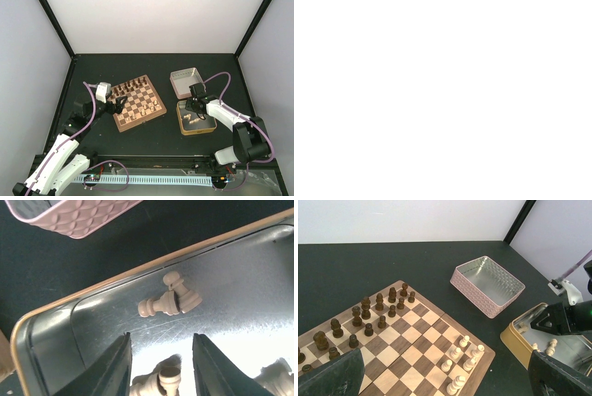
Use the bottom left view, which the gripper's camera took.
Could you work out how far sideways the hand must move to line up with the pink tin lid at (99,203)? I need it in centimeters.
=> Left: 3.8 centimeters.
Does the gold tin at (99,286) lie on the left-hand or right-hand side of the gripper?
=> Left.
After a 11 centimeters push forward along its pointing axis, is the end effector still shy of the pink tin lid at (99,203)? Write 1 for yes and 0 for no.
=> 0
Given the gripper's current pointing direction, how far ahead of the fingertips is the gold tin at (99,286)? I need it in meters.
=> 0.009 meters.
